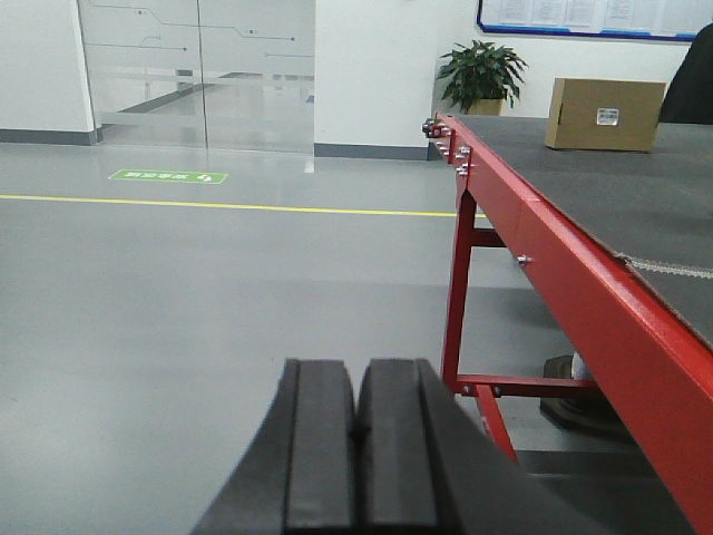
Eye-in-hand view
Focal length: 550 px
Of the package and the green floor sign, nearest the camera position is the package.
